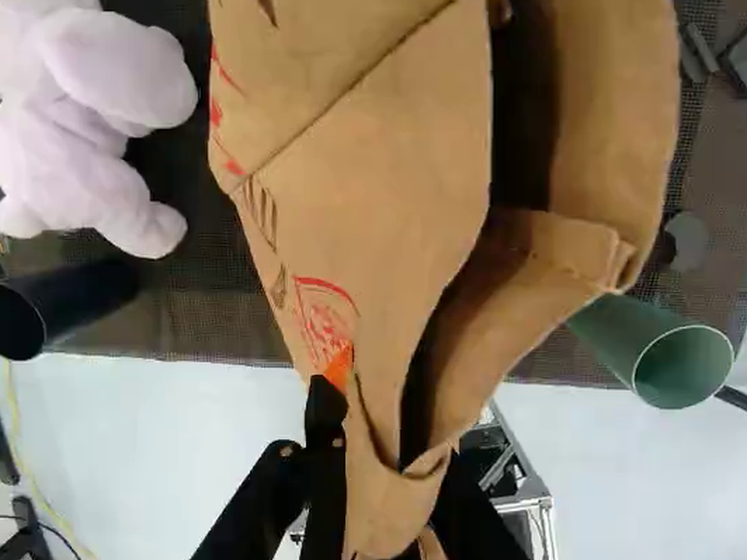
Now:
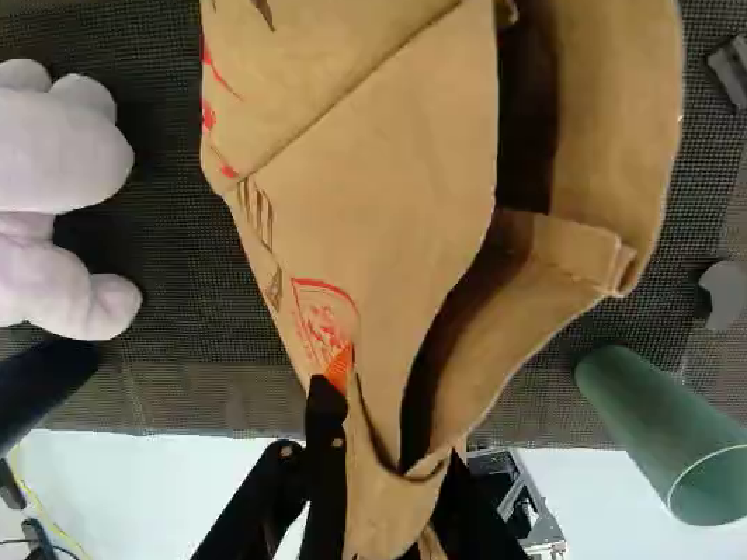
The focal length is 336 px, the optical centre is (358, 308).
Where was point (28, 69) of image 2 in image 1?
[116, 21]
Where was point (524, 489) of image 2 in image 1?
[513, 456]
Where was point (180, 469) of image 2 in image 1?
[177, 448]
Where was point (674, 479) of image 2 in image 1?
[636, 360]
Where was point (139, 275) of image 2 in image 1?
[185, 207]
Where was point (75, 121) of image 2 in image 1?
[164, 54]
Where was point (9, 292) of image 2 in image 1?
[88, 195]
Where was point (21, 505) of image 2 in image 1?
[14, 480]
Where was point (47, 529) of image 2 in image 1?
[36, 506]
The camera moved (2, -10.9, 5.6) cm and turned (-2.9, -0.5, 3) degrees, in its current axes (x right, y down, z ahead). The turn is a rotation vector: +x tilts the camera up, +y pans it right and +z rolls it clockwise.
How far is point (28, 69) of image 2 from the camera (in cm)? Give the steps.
Match in image 1: (116, 21)
Lens distortion: too large to triangulate
Estimated depth ~ 30.5 cm
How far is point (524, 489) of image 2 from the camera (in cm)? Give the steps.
Match in image 1: (513, 456)
Lens distortion: small
With the camera's turn undone = (513, 456) rotated by (2.9, 0.5, -3) degrees = (520, 429)
Shift in y = 429 - 489 = -60 px
Pixels from centre = 429 - 308 = 121 px
Depth = (focal length * move down - pixels from centre * move ahead) / shift = (336 * (-10.9) - 121 * 5.6) / (-60) = (-3662.4 - 677.6) / (-60) = -4340 / (-60) = 72.3 cm
